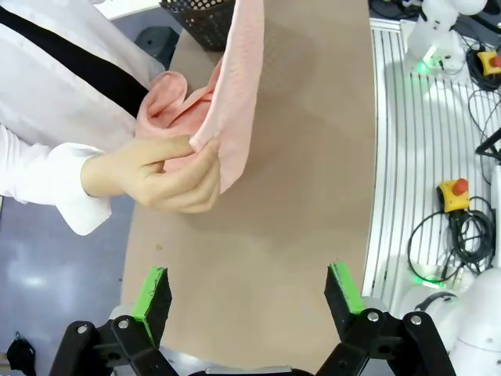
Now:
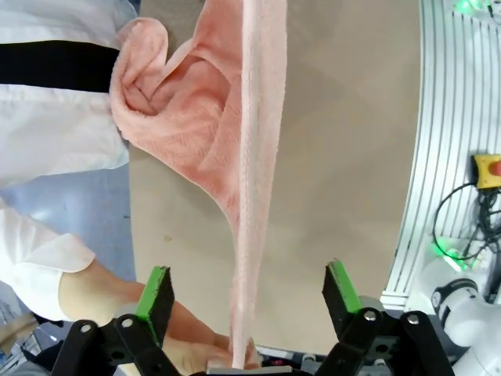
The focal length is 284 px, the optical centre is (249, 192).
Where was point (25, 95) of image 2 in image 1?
[84, 89]
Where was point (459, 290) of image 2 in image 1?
[437, 299]
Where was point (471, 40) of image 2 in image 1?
[428, 92]
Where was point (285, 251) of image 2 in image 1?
[262, 258]
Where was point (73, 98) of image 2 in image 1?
[114, 109]
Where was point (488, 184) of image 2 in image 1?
[454, 204]
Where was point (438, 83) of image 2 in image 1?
[400, 130]
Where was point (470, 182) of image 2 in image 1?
[439, 211]
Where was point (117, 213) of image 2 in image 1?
[113, 274]
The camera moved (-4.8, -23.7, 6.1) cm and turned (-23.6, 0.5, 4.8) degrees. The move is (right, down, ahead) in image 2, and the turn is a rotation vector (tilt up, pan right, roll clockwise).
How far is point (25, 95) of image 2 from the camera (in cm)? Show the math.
In image 1: (84, 89)
Lens distortion: too large to triangulate
Estimated depth: about 32.9 cm
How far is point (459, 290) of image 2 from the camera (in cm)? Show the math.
In image 1: (437, 299)
Lens distortion: too large to triangulate
Estimated depth: about 48.6 cm
